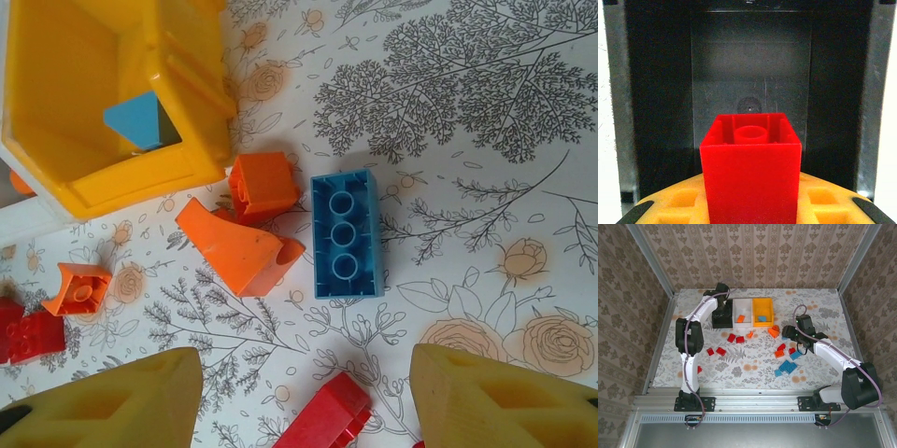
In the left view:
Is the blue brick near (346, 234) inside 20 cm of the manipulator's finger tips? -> Yep
